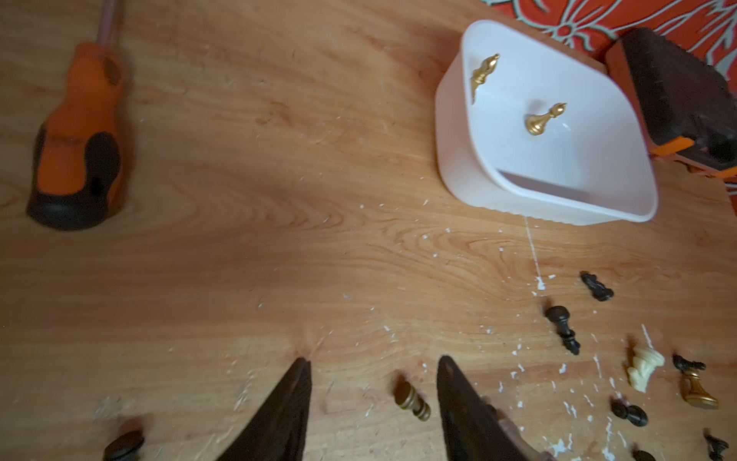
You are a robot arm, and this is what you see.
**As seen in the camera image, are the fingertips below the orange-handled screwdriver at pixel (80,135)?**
yes

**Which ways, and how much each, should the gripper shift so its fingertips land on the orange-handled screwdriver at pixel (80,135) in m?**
left: 0.157, up: 0.064, forward: 0.081

